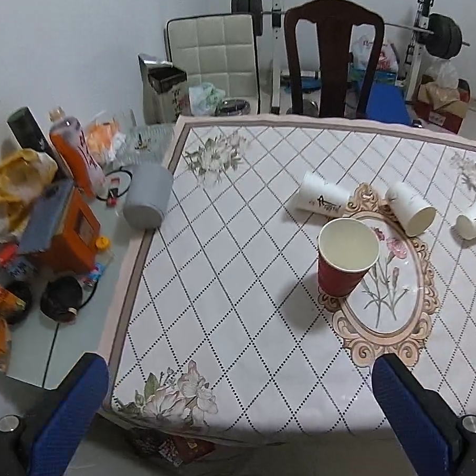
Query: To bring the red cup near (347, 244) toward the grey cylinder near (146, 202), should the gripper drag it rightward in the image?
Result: No.
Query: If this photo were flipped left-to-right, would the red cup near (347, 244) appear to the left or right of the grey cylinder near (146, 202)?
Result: Left.
